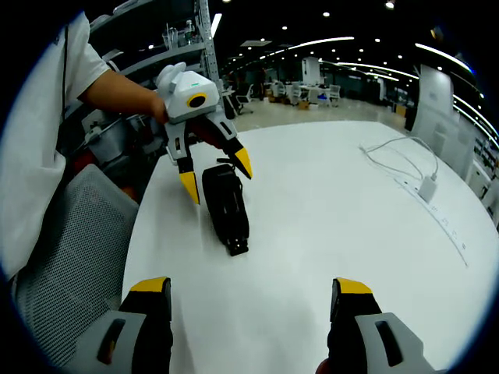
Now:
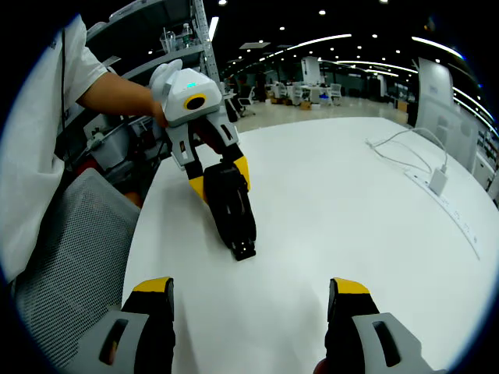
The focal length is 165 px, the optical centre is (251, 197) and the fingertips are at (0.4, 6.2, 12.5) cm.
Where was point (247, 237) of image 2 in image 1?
[241, 235]
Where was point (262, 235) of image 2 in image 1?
[255, 233]
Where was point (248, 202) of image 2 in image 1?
[242, 202]
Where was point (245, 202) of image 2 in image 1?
[240, 202]
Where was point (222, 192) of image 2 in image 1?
[219, 193]
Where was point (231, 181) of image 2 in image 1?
[227, 183]
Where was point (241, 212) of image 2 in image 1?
[236, 211]
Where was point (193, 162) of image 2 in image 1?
[185, 158]
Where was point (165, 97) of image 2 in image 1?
[170, 94]
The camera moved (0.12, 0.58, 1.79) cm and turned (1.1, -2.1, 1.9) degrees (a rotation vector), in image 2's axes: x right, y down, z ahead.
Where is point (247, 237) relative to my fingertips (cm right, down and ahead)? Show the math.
Same point in image 1: (241, 235)
Lens distortion: small
Without the rotation = (241, 235) rotated by (-1.1, 2.1, -1.9) degrees = (248, 239)
Disparity in y = 239 − 237 = 2 px, too small to triangulate
Estimated depth ≈ 18.4 cm
Right of the camera = (x − centre x) × depth ÷ focal length = (247 − 251) × 18.4 ÷ 165 = -0.4 cm
Down from the camera = (y − centre y) × depth ÷ focal length = (237 − 197) × 18.4 ÷ 165 = 4.5 cm
From the fingertips = (right, down, depth) − fingertips = (-0.4, 4.5, 18.4) − (0.4, 6.2, 12.5) = (-0.8, -1.7, 5.9) cm
Between the fingers? no
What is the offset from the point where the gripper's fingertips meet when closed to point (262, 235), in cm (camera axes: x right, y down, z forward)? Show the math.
Same point in image 1: (255, 233)
Lens distortion: small
Without the rotation = (255, 233) rotated by (-1.1, 2.1, -1.9) degrees = (262, 236)
Disparity in y = 236 − 235 = 1 px, too small to triangulate
Estimated depth ≈ 20.5 cm
Right of the camera = (x − centre x) × depth ÷ focal length = (262 − 251) × 20.5 ÷ 165 = 1.4 cm
Down from the camera = (y − centre y) × depth ÷ focal length = (235 − 197) × 20.5 ÷ 165 = 4.7 cm
From the fingertips = (right, down, depth) − fingertips = (1.4, 4.7, 20.5) − (0.4, 6.2, 12.5) = (1.0, -1.5, 8.0) cm
Between the fingers? no
